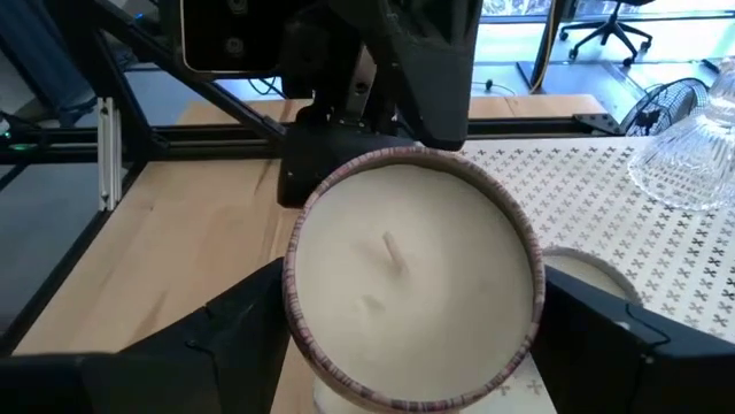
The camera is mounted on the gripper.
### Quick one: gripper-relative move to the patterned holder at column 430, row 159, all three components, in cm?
0.3 cm to the right; 3.4 cm up; 0.4 cm back

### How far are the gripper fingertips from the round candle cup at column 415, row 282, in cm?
2.4 cm

